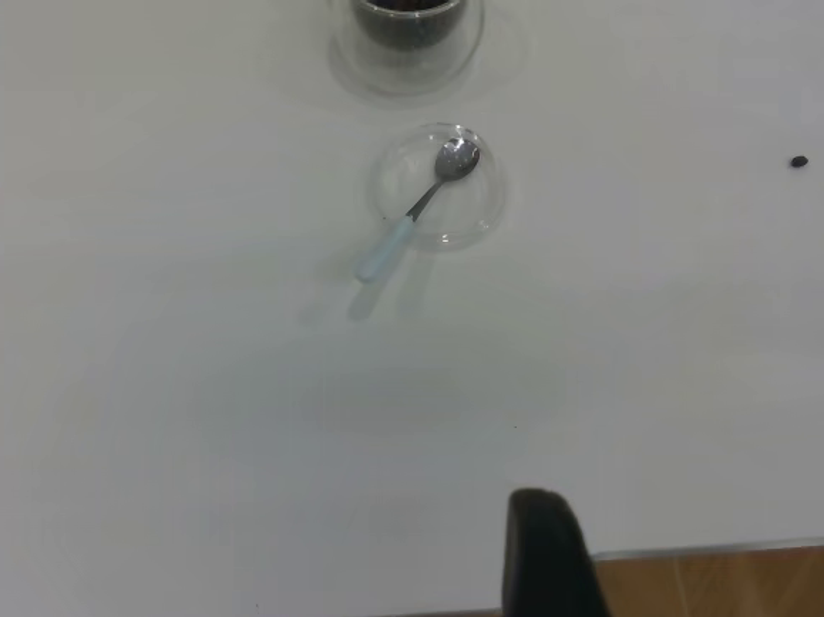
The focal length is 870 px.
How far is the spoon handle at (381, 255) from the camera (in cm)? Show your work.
True span ~ 5.1 cm
Opposite edges: (357, 279), (413, 224)
Span in pixels = sqrt((413 - 357)**2 + (279 - 224)**2) = 78 px
Depth = focal length * true span / span in pixels = 870 * 5.1 / 78 = 56.9 cm
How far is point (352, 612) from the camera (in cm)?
45.1
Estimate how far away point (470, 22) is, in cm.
59.2
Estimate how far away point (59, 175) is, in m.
0.568
